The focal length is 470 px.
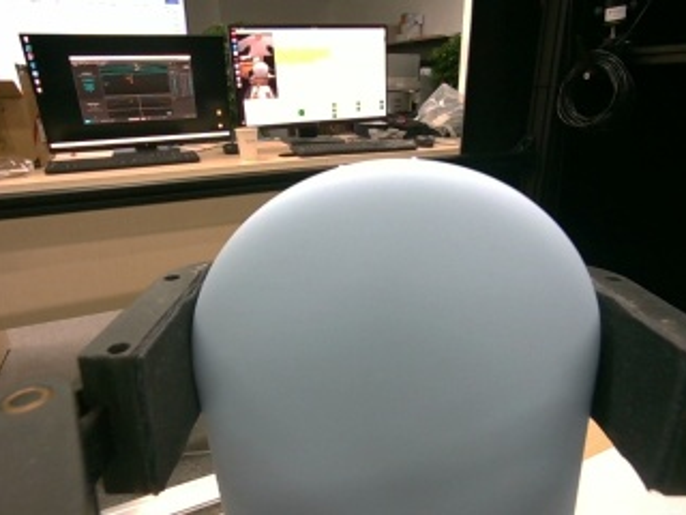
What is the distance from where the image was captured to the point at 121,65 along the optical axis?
60.88 inches

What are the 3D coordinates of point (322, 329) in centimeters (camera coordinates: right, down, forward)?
(-0.3, 1.2, 7.6)

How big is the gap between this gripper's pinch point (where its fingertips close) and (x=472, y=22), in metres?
1.244

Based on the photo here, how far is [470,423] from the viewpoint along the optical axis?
0.075 metres

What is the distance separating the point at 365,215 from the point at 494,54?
1285mm

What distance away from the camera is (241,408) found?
8.0 centimetres

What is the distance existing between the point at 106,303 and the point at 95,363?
157.8 cm

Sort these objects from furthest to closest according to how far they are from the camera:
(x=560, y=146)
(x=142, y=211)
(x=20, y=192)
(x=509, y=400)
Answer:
(x=142, y=211) > (x=560, y=146) > (x=20, y=192) > (x=509, y=400)

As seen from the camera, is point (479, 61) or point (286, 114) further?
point (286, 114)

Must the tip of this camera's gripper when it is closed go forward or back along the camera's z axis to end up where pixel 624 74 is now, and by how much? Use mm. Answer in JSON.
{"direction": "forward", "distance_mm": 903}

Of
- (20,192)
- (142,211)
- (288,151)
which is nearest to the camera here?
(20,192)

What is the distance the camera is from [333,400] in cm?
7.6

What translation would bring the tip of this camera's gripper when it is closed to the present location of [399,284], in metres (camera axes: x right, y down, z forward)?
(-0.001, -0.003, -0.038)

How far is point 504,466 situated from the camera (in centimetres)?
7.6

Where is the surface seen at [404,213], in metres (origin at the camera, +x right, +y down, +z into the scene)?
(0.010, -0.007, 0.078)

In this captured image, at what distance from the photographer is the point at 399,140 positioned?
1787 mm

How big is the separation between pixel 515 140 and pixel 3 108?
1.474m

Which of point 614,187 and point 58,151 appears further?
point 58,151

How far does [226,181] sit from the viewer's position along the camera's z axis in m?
0.960

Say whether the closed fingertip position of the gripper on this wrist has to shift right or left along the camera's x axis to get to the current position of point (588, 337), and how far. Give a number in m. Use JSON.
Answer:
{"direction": "right", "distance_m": 0.033}

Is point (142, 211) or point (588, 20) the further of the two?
point (142, 211)

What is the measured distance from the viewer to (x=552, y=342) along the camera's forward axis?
78mm

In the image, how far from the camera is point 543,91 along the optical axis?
118.8 centimetres

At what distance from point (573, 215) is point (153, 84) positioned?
1416mm

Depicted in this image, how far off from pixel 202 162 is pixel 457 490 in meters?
1.512

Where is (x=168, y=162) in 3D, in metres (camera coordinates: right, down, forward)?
(-0.541, -0.295, 1.444)

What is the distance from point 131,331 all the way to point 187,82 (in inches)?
69.86
